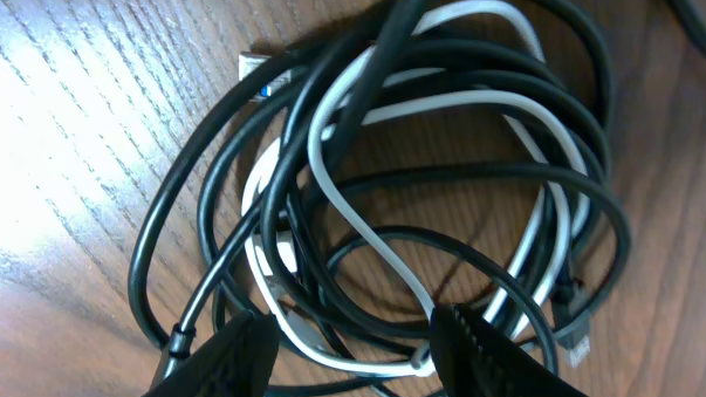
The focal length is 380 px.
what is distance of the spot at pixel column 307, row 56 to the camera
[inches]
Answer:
3.8 in
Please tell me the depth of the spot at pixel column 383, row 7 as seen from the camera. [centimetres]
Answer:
9.3 cm
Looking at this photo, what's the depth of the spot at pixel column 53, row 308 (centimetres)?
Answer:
13.3 cm
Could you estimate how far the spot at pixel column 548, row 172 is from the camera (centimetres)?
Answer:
10.8 cm
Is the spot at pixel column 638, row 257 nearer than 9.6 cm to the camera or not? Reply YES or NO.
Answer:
NO
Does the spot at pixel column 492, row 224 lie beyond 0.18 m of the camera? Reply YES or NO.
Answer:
NO
